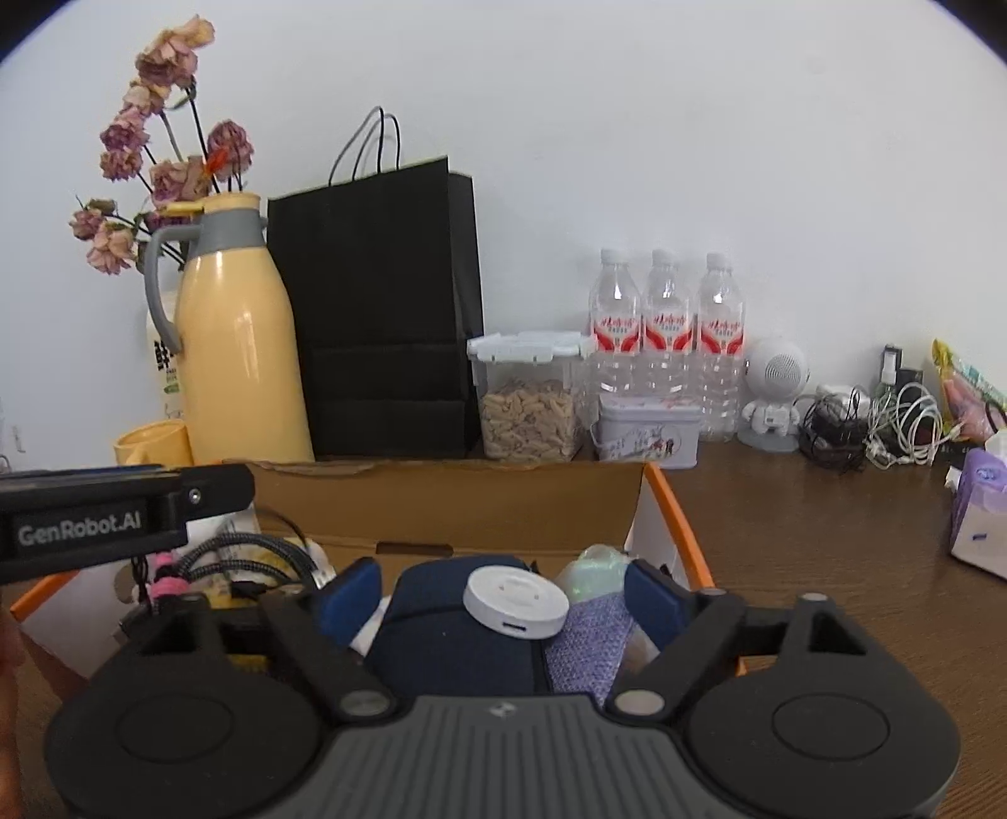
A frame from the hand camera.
Q: Who's farther from the camera here, the black paper bag at 378,315 or the yellow thermos at 240,341?
A: The black paper bag.
Q: Who's farther from the camera here, the tin at 649,432 or the white round puck at 517,602?
A: The tin.
Q: Who's farther from the camera here, the open cardboard box at 454,504 or the dark blue pouch at 441,637?
A: The open cardboard box.
Q: The white round puck at 517,602 less wide than 80 millimetres?
A: Yep.
Q: I'm wondering how far the black paper bag at 378,315 is from the yellow thermos at 240,341.
A: 159 millimetres.
